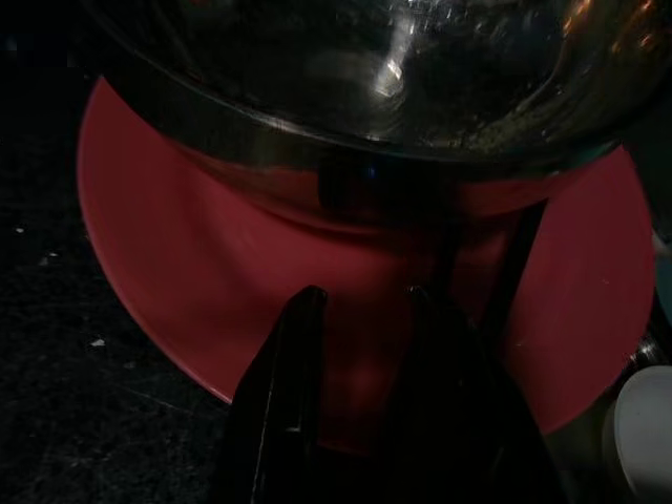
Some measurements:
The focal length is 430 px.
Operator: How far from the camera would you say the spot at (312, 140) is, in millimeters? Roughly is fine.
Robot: 72mm.
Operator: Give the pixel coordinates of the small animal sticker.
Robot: Not found.
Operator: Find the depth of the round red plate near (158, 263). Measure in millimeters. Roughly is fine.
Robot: 128mm.
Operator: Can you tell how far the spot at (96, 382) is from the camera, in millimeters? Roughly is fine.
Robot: 125mm.
